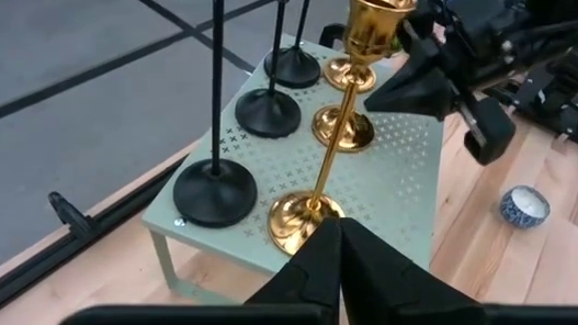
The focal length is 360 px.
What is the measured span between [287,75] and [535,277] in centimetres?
42.8

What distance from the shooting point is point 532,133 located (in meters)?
0.660

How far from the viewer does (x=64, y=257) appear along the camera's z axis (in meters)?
0.398

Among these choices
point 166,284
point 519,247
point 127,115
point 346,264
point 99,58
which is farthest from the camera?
point 99,58

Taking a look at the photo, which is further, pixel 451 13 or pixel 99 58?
pixel 99 58

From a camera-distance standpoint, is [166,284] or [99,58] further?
[99,58]

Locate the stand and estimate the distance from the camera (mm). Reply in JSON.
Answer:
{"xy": [395, 182], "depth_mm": 341}

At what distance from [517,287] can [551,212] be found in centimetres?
17.0

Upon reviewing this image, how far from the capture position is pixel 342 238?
87 millimetres

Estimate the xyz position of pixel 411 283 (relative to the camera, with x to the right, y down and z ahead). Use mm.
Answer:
(23, 22, 63)

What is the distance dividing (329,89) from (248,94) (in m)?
0.103

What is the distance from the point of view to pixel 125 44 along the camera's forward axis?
7.005ft

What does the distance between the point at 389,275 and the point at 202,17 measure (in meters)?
2.633

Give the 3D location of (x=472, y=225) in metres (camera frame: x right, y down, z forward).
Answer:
(0.271, 0.093, 0.505)

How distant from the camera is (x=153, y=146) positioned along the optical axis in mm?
1658

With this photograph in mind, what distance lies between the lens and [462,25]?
0.290 metres

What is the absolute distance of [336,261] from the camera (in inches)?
2.90

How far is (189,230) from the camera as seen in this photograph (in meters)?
0.281
